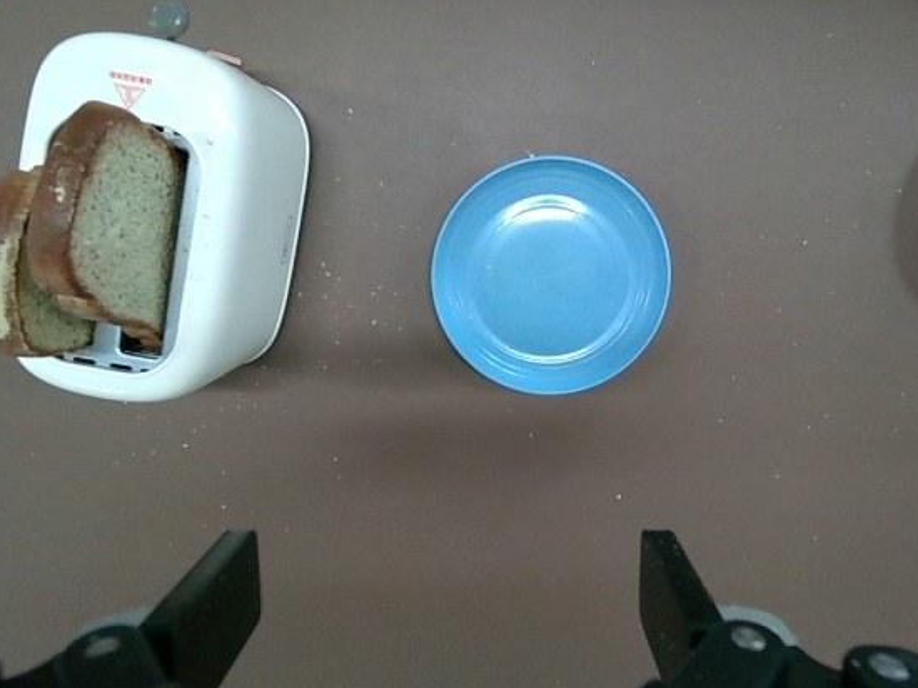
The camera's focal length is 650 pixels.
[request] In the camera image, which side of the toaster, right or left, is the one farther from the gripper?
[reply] left
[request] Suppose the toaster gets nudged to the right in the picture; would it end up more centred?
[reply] yes
